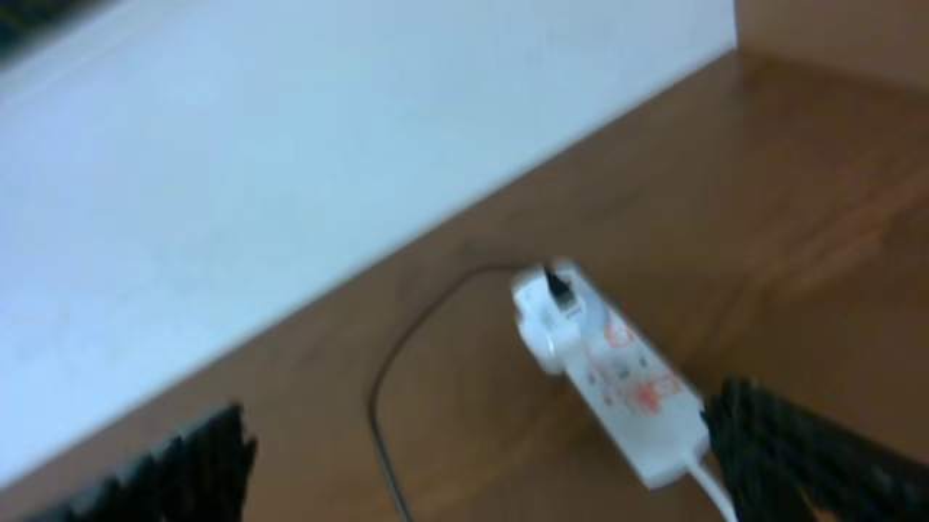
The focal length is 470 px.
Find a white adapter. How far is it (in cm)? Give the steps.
Position in the image: (585, 342)
Opposite edges: (600, 420), (665, 363)
Span in the image = √((665 - 600)² + (420 - 363)²) = 86 px
Real span ≈ 6.4 cm
Depth = focal length × real span / span in the image = 470 × 6.4 / 86 = 35.0 cm
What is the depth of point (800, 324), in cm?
34.5
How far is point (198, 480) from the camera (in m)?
0.079
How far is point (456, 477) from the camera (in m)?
0.375
